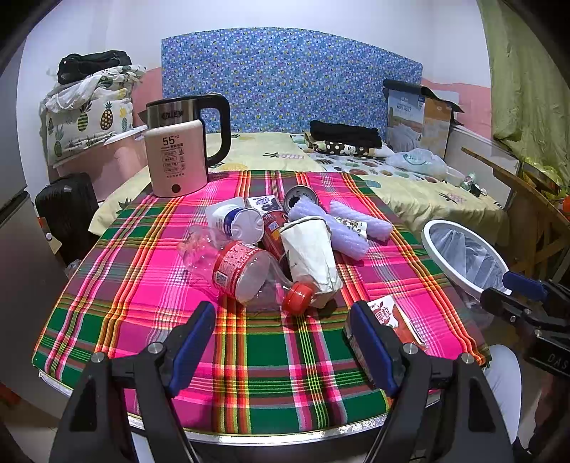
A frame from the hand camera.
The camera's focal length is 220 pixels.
**Question:** what depth is pixel (x=427, y=139) at
Measure in inches.
**Answer:** 41

**Question:** what depth is pixel (x=209, y=324) at
Measure in inches.
**Answer:** 4

**Question:** what depth is pixel (x=233, y=128) at
Measure in inches.
**Answer:** 52

**Question:** what depth is pixel (x=343, y=225) at
Measure in inches.
**Answer:** 11

**Question:** what depth is pixel (x=112, y=271) at
Measure in inches.
**Answer:** 10

**Question:** what depth is pixel (x=214, y=78) at
Measure in inches.
**Answer:** 43

**Question:** Give me the depth of pixel (x=276, y=201). Measure in inches.
**Answer:** 13

